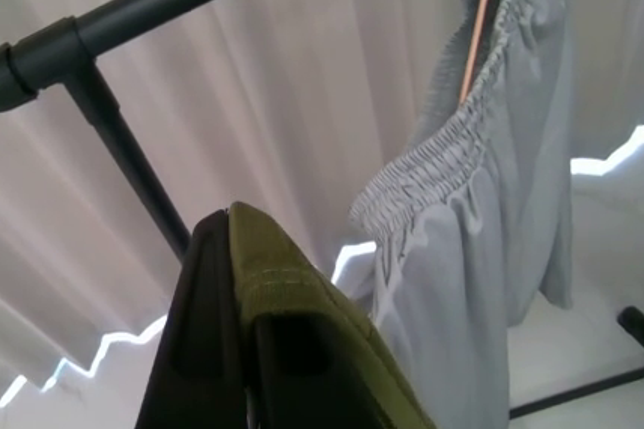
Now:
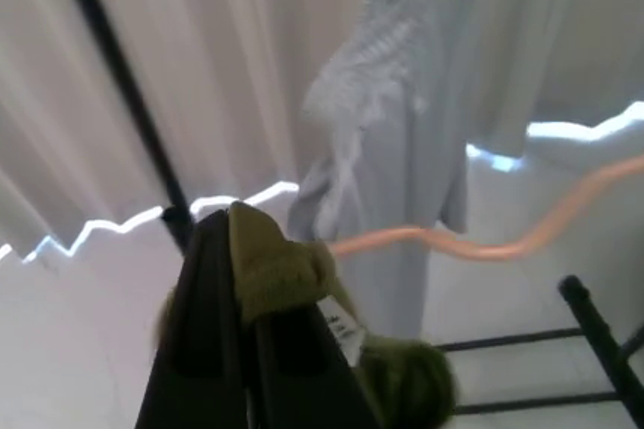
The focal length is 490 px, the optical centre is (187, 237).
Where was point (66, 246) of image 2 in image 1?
[85, 366]
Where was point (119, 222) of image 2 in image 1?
[137, 332]
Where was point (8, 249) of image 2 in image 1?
[23, 380]
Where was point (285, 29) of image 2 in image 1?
[279, 117]
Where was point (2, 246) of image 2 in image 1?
[16, 378]
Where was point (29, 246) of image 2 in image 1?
[45, 373]
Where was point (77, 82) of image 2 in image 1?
[77, 203]
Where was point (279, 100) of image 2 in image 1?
[283, 184]
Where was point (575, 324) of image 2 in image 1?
out of view
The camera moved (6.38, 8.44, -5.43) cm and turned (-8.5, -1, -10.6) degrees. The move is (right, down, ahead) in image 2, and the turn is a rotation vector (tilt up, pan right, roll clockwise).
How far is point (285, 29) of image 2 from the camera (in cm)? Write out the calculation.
Same point in image 1: (279, 117)
Lens distortion: small
Without the rotation = (279, 117) rotated by (8.5, 1, 10.6) degrees = (321, 57)
Shift in x = 321 − 285 = 36 px
Pixels from centre = 321 − 187 = 134 px
Depth = (focal length × move right − pixels from centre × move ahead) / shift = (490 × 6.38 − 134 × (-5.43)) / 36 = (3126.2 − (-727.62)) / 36 = 3853.82 / 36 = 107.1 cm
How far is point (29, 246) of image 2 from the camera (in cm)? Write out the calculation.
Same point in image 1: (45, 373)
Lens distortion: small
Without the rotation = (45, 373) rotated by (8.5, 1, 10.6) degrees = (42, 271)
Shift in y = 271 − 246 = 25 px
Pixels from centre = 271 − 237 = 34 px
Depth = (focal length × move down − pixels from centre × move ahead) / shift = (490 × 8.44 − 34 × (-5.43)) / 25 = (4135.6 − (-184.62)) / 25 = 4320.22 / 25 = 172.8 cm
